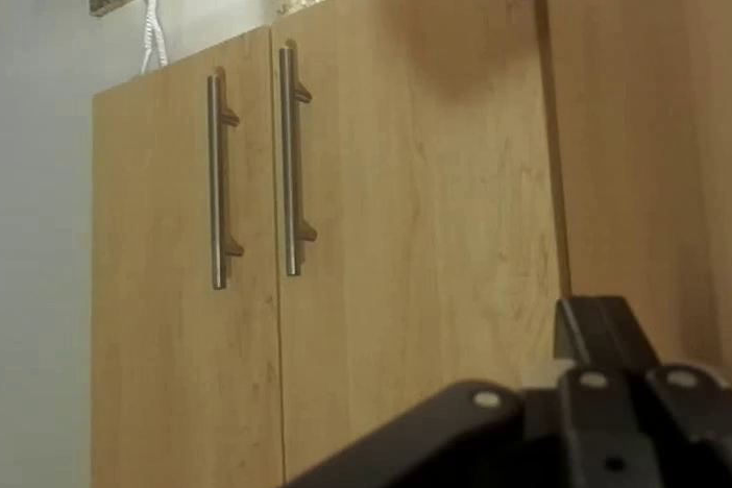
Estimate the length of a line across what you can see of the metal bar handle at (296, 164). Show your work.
True size: about 21.5 cm
Endpoints: (292, 41), (301, 268)
Size in pixels = sqrt((301 - 292)^2 + (268 - 41)^2) = 227 px
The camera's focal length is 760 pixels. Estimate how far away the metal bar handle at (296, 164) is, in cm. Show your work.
Depth = focal length * true size / size in pixels = 760 * 21.5 / 227 = 72.0 cm
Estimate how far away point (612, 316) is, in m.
0.155
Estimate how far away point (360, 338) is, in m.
0.631
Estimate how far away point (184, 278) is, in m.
0.755
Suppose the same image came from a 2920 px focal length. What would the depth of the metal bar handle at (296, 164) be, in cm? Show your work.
Depth = focal length * true size / size in pixels = 2920 * 21.5 / 227 = 276.6 cm
